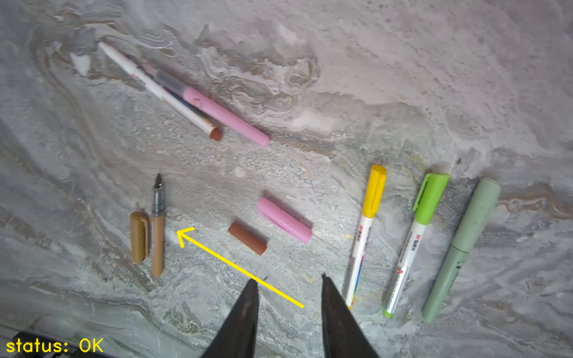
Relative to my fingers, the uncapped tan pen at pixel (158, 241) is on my left.
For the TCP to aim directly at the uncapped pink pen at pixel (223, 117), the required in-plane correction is 2.1 in left and 2.0 in up.
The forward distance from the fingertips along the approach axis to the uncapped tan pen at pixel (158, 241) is 4.2 in.
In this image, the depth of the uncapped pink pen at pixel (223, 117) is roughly 6.7 in.
